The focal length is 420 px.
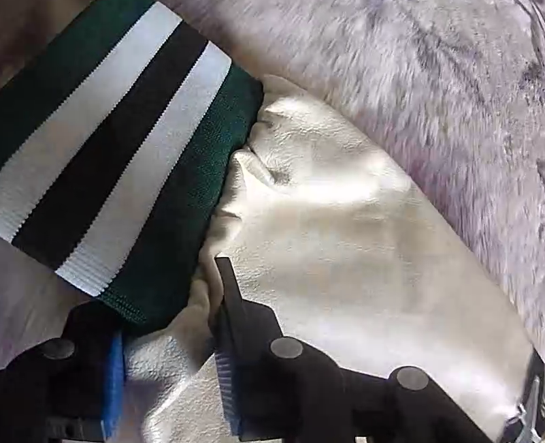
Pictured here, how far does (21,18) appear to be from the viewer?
140 millimetres

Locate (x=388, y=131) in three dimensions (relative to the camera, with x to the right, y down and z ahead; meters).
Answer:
(0.074, -0.053, 0.252)

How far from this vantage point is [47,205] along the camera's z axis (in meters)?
0.090

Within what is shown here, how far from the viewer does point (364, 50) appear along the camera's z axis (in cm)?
25.5

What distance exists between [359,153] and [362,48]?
0.116m

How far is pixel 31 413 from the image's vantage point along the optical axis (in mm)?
53

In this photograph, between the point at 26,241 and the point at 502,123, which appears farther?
the point at 502,123

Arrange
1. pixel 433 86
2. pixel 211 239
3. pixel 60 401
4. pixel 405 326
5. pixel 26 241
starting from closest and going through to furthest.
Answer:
1. pixel 60 401
2. pixel 26 241
3. pixel 211 239
4. pixel 405 326
5. pixel 433 86

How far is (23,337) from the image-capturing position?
132mm

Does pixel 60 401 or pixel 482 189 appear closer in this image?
pixel 60 401

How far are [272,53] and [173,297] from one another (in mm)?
152

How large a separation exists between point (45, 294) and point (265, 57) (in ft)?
0.513

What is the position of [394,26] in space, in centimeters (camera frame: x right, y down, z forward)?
(9.9, -13.8, 28.2)

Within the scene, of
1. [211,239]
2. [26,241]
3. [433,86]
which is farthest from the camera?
[433,86]

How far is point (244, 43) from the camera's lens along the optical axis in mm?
202

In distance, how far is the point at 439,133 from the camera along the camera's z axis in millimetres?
284

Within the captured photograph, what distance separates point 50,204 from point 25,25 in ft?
0.349

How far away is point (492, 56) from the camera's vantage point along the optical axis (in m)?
0.372

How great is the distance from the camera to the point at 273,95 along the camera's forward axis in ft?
0.517

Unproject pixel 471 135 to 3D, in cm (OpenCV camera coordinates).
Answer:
(16.5, -6.1, 31.0)

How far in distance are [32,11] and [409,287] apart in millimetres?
212

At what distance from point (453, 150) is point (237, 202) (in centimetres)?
21.9

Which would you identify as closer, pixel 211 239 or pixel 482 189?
pixel 211 239
